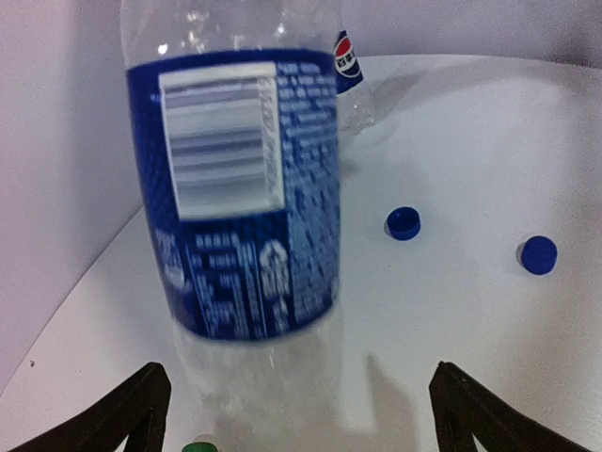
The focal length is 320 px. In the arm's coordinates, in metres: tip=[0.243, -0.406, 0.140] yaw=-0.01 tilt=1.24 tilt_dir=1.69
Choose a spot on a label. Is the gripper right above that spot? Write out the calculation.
Label: at (350, 75)
Going straight down, the gripper lands at: (369, 431)
Offset right in the image ≈ 0.048 m (measured in the arm's xy plane; from this camera angle, the point appears left of the landing spot)
Offset up in the image ≈ 0.344 m
Image right, in the arm's axes = (cos(yaw), sin(yaw)) = (cos(-0.01), sin(-0.01)) = (1.000, -0.010)
Image up, in the arm's axes = (-sin(yaw), cos(yaw)) = (0.010, 1.000)
Move = offset right × image right + offset up × image up = 0.048 × (1.000, -0.010) + 0.344 × (0.010, 1.000) = (0.051, 0.344) m
New position = tip + move = (0.243, -0.406) + (0.051, 0.344) = (0.294, -0.062) m
Length of the move = √(0.051² + 0.344²) = 0.348 m
Lined up (within 0.02 m)? 0.348 ≥ 0.02, so no
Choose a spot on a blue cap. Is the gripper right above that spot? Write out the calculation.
Blue cap: at (404, 218)
Going straight down, the gripper lands at: (369, 431)
Offset right in the image ≈ 0.056 m
Offset up in the image ≈ 0.171 m
Image right, in the arm's axes = (cos(yaw), sin(yaw)) = (cos(-0.01), sin(-0.01)) = (1.000, -0.010)
Image up, in the arm's axes = (-sin(yaw), cos(yaw)) = (0.010, 1.000)
Move = offset right × image right + offset up × image up = 0.056 × (1.000, -0.010) + 0.171 × (0.010, 1.000) = (0.058, 0.170) m
New position = tip + move = (0.243, -0.406) + (0.058, 0.170) = (0.301, -0.236) m
Length of the move = √(0.058² + 0.170²) = 0.180 m
Lined up (within 0.02 m)? 0.180 ≥ 0.02, so no
